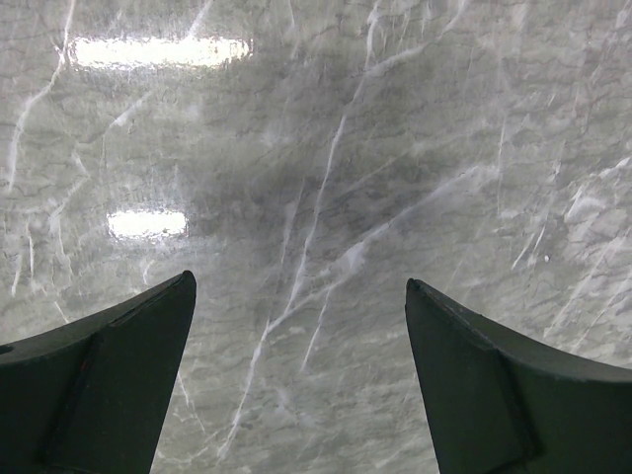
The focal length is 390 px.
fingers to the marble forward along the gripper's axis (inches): 3.0
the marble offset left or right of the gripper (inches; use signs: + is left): -0.8
